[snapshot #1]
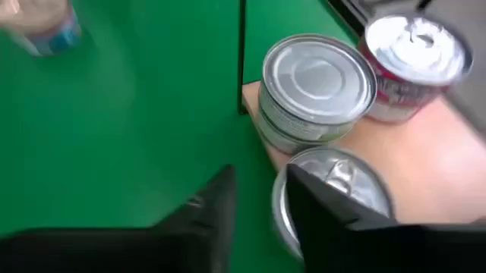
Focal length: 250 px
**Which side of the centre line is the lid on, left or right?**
Right.

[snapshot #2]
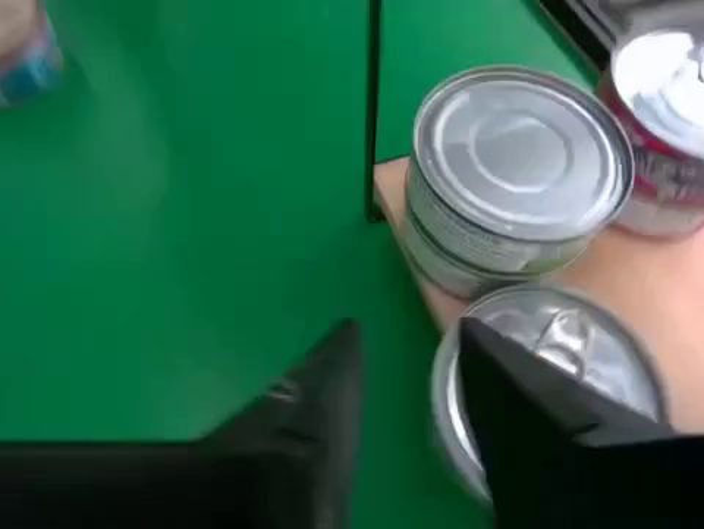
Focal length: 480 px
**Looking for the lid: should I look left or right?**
Right.

